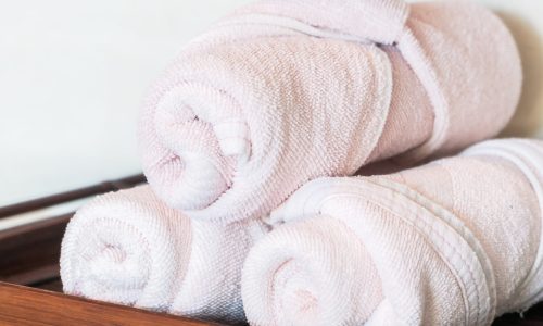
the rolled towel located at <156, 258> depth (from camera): 776 millimetres.
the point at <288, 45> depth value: 791 millimetres.
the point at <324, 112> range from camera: 776 millimetres.
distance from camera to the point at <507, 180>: 830 millimetres.
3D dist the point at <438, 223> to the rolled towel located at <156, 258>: 170 millimetres.
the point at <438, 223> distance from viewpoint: 760 millimetres.
